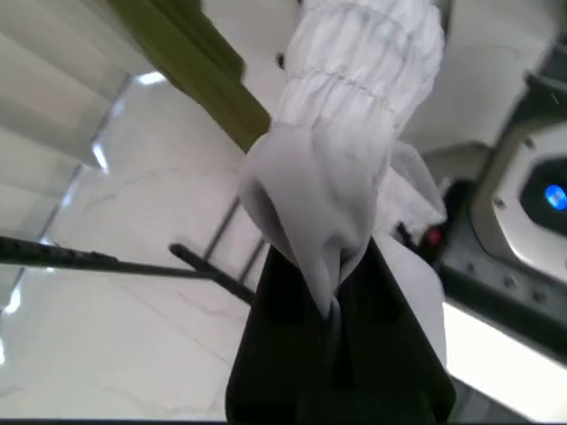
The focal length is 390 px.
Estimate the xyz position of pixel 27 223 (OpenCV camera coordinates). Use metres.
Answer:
(-0.945, 0.041, 1.403)

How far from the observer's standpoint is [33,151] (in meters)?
1.288

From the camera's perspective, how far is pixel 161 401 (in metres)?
1.183

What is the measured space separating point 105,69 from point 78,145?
300mm

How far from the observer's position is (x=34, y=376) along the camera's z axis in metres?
1.342

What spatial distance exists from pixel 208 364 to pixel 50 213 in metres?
0.864

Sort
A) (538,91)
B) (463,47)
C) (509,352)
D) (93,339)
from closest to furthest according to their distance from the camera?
(509,352) < (538,91) < (463,47) < (93,339)

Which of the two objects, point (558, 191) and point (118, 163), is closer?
point (558, 191)

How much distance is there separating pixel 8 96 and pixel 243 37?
2.565 ft

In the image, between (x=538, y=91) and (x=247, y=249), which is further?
(x=247, y=249)

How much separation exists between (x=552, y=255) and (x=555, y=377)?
0.098 m

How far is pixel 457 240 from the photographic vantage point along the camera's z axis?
35.8 centimetres

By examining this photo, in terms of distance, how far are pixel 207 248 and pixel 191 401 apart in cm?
46.9

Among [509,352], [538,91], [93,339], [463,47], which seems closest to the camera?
[509,352]

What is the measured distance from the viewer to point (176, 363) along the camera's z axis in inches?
47.12

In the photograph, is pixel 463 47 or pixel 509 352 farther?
pixel 463 47

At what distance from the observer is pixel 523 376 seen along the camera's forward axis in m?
0.301

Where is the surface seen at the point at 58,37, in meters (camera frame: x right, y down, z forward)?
(-0.710, -0.554, 1.198)

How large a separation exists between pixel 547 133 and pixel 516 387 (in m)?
0.220

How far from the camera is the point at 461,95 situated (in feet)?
3.584

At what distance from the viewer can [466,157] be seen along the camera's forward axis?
2.715 ft

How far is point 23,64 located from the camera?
114.5cm

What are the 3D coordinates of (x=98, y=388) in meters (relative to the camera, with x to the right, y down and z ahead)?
(-0.614, 0.587, 1.258)
